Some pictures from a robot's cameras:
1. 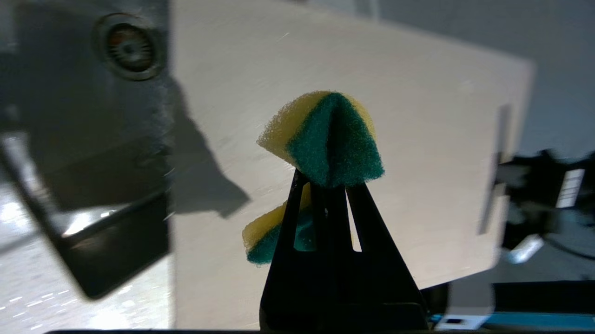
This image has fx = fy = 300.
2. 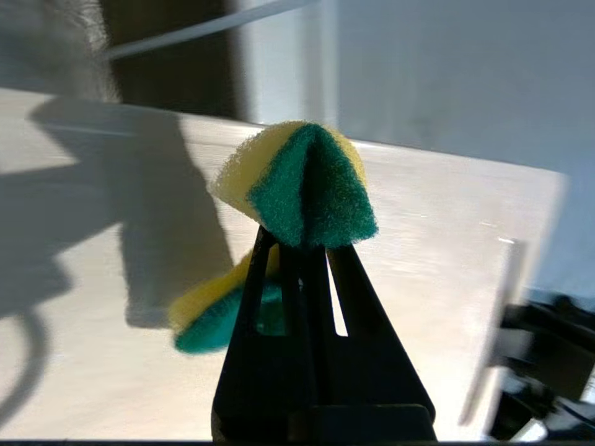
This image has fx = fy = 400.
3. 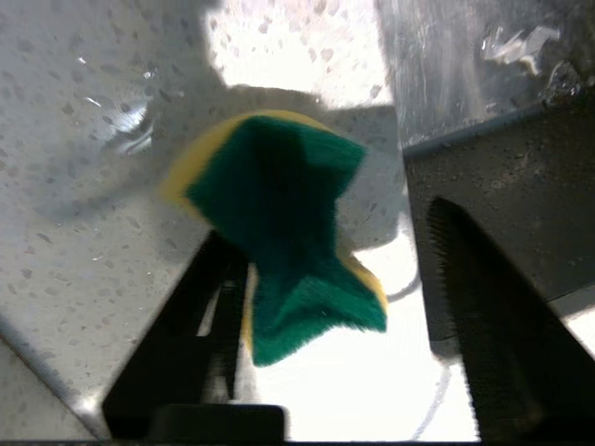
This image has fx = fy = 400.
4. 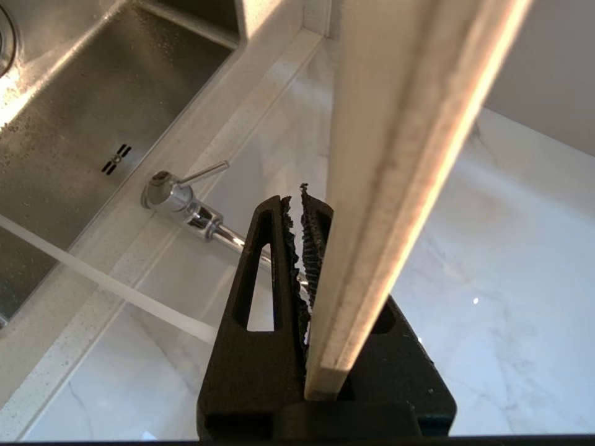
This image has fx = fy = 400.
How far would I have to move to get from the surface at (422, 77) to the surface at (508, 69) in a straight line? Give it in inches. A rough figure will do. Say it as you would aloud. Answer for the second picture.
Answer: four inches
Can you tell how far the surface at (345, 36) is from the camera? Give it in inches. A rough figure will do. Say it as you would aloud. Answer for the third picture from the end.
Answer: twenty-three inches
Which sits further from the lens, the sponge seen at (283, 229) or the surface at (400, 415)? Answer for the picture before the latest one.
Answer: the surface at (400, 415)
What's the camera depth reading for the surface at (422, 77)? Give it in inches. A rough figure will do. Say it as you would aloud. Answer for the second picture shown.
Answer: twenty-two inches
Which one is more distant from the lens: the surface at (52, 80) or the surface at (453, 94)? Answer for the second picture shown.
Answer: the surface at (453, 94)
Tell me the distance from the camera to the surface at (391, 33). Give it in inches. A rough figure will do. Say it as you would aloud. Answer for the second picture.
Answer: twenty-two inches
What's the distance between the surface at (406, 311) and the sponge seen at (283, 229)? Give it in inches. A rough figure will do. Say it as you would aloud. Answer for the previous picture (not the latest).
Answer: four inches
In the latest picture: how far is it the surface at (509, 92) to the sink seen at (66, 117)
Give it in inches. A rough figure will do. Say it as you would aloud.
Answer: twenty-seven inches
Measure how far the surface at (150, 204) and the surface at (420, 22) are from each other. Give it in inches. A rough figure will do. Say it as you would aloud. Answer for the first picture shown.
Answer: twenty-five inches
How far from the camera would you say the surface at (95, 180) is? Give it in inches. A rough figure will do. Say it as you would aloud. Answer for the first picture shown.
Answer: twenty inches
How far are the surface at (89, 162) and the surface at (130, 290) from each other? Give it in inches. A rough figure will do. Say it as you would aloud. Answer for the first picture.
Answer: ten inches
